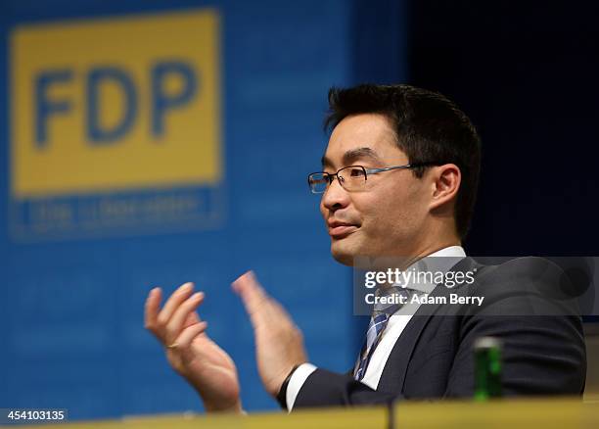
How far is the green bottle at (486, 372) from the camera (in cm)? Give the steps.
Edge pixels: (487, 336), (487, 399)
Actual size: about 6.6 cm
Size in the image = 399 - 336 = 63 px
Focal length: about 3910 px
Depth = focal length * actual size / size in the image = 3910 * 6.6 / 63 = 409.6 cm
